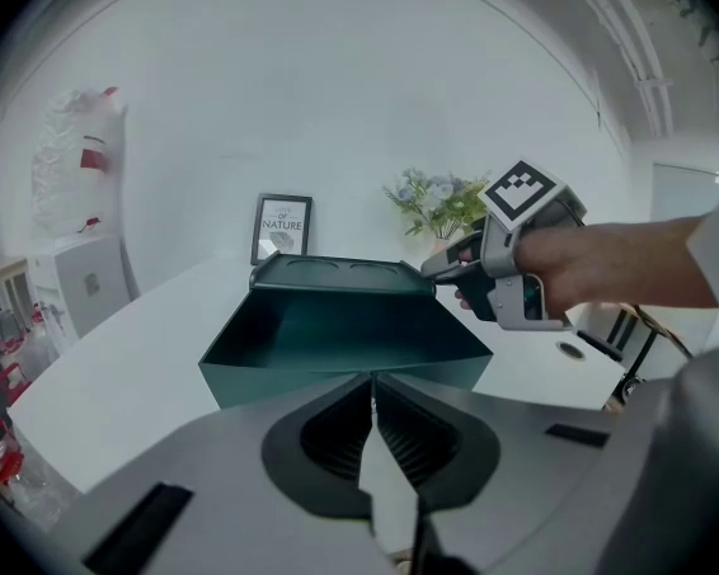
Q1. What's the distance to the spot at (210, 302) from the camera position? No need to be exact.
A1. about 29 centimeters

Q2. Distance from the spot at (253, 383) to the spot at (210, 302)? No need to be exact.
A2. about 25 centimeters

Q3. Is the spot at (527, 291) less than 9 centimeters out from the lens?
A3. no

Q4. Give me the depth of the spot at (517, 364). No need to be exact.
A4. about 38 centimeters

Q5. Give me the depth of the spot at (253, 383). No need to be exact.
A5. about 12 centimeters

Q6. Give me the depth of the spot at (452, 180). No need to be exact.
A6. about 39 centimeters

